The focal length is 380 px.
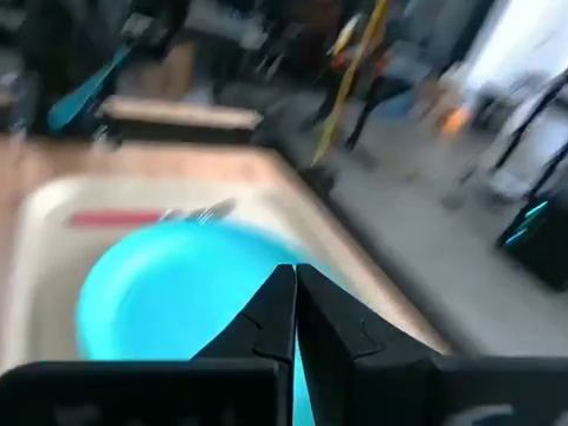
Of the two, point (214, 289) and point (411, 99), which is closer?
point (214, 289)

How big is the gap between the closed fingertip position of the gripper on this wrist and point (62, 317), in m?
0.292

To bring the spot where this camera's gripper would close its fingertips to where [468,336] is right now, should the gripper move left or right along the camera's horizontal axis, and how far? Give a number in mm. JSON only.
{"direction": "right", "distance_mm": 217}

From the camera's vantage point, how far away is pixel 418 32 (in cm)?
469.0

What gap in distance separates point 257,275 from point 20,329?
0.227m

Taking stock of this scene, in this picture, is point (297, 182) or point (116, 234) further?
point (297, 182)

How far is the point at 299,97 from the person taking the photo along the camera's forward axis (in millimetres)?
3638

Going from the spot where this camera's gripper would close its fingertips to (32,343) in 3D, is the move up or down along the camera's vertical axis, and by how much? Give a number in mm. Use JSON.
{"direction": "down", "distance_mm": 85}

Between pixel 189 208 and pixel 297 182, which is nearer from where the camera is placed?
pixel 189 208

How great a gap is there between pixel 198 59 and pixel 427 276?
2695mm

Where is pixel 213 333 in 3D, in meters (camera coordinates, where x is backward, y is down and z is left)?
(-0.345, 0.109, 0.064)

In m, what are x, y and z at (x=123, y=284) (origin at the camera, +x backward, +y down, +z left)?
(-0.351, 0.067, 0.151)

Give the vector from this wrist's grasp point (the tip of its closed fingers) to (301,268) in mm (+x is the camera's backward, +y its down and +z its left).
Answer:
(7, -4, 0)

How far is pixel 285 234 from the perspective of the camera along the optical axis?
0.523 m

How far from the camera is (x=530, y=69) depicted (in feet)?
14.480

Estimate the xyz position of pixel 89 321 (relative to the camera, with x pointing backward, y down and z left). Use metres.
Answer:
(-0.296, 0.086, 0.155)

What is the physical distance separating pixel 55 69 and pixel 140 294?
353 millimetres

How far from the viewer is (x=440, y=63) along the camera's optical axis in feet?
16.386

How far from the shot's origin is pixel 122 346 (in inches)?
12.07

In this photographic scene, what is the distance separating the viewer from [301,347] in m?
0.093

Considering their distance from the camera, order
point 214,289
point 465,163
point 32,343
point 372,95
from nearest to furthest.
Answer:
point 32,343, point 214,289, point 372,95, point 465,163

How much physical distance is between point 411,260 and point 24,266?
7.123 ft

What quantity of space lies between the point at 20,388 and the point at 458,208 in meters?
3.379

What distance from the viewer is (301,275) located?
96 mm

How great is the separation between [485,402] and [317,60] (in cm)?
256.9

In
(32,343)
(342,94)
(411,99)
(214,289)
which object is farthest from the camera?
(411,99)

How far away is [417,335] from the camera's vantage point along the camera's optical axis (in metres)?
0.436
